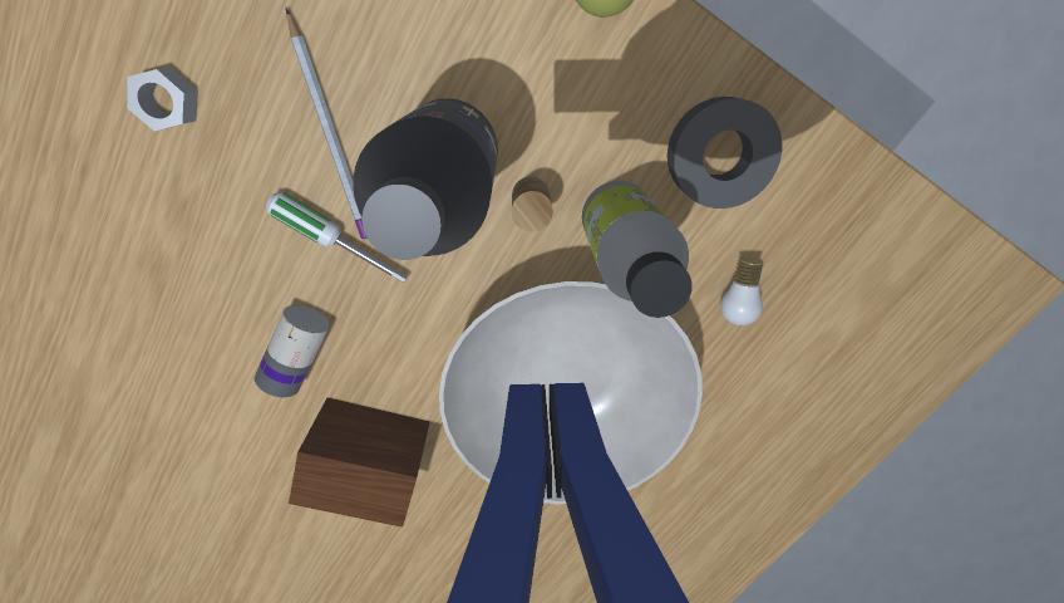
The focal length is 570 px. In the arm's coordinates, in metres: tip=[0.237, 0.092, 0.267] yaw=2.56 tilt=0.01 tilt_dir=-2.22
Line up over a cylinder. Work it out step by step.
Cylinder: at (531, 204)
Going straight down, the gripper lands at: (530, 207)
Offset right in the picture ~ 0.001 m
Offset up in the picture ~ 0.002 m
Picture right, in the arm's axes = (cos(yaw), sin(yaw)) = (cos(2.56), sin(2.56)) = (-0.836, 0.549)
Picture up, in the arm's axes = (-sin(yaw), cos(yaw)) = (-0.549, -0.836)
Move = offset right * picture right + offset up * picture up = 0.001 * (-0.836, 0.549) + 0.002 * (-0.549, -0.836) = (-0.002, -0.001) m
Goal = tip + move = (0.237, 0.092) + (-0.002, -0.001) = (0.235, 0.091) m
Distance to move = sqrt((-0.002)**2 + (-0.001)**2) = 0.002 m
Lined up to begin with (within 0.02 m)? 0.002 < 0.02, so yes
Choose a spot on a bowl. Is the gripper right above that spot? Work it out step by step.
Bowl: at (575, 346)
Going straight down, the gripper lands at: (530, 207)
Offset right in the picture ~ 0.034 m
Offset up in the picture ~ -0.119 m
Picture right, in the arm's axes = (cos(yaw), sin(yaw)) = (cos(2.56), sin(2.56)) = (-0.836, 0.549)
Picture up, in the arm's axes = (-sin(yaw), cos(yaw)) = (-0.549, -0.836)
Move = offset right * picture right + offset up * picture up = 0.034 * (-0.836, 0.549) + (-0.119) * (-0.549, -0.836) = (0.037, 0.118) m
Goal = tip + move = (0.237, 0.092) + (0.037, 0.118) = (0.274, 0.210) m
Distance to move = sqrt(0.037**2 + 0.118**2) = 0.124 m
Lined up (within 0.02 m)? 0.124 >= 0.02, so no
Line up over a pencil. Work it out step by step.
Pencil: at (324, 119)
Going straight down, the gripper lands at: (530, 207)
Offset right in the picture ~ -0.129 m
Offset up in the picture ~ 0.049 m
Picture right, in the arm's axes = (cos(yaw), sin(yaw)) = (cos(2.56), sin(2.56)) = (-0.836, 0.549)
Picture up, in the arm's axes = (-sin(yaw), cos(yaw)) = (-0.549, -0.836)
Move = offset right * picture right + offset up * picture up = -0.129 * (-0.836, 0.549) + 0.049 * (-0.549, -0.836) = (0.081, -0.112) m
Goal = tip + move = (0.237, 0.092) + (0.081, -0.112) = (0.318, -0.020) m
Distance to move = sqrt(0.081**2 + (-0.112)**2) = 0.138 m
Lined up to begin with (within 0.02 m)? 0.138 >= 0.02, so no
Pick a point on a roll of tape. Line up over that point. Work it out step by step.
Roll of tape: at (749, 163)
Going straight down, the gripper lands at: (530, 207)
Offset right in the picture ~ 0.143 m
Offset up in the picture ~ 0.020 m
Picture right, in the arm's axes = (cos(yaw), sin(yaw)) = (cos(2.56), sin(2.56)) = (-0.836, 0.549)
Picture up, in the arm's axes = (-sin(yaw), cos(yaw)) = (-0.549, -0.836)
Move = offset right * picture right + offset up * picture up = 0.143 * (-0.836, 0.549) + 0.020 * (-0.549, -0.836) = (-0.131, 0.062) m
Goal = tip + move = (0.237, 0.092) + (-0.131, 0.062) = (0.106, 0.154) m
Distance to move = sqrt((-0.131)**2 + 0.062**2) = 0.145 m
Lined up to begin with (within 0.02 m)? 0.145 >= 0.02, so no
